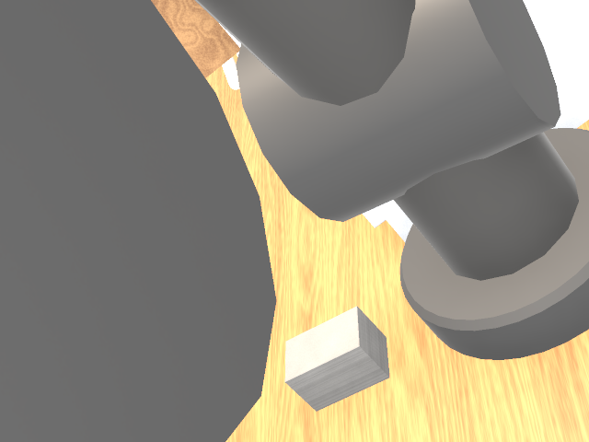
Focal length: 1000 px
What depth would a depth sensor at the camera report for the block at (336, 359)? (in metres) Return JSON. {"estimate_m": 0.568}
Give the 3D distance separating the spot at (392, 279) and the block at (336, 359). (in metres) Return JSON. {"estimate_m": 0.088}
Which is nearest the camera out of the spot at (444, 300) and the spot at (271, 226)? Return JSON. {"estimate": "spot at (444, 300)"}
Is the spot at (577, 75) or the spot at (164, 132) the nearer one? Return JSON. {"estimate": "spot at (164, 132)"}
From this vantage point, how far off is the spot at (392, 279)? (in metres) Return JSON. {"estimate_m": 0.635}
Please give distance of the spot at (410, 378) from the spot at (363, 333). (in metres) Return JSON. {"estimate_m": 0.037}
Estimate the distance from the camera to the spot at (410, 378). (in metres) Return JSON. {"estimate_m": 0.567}
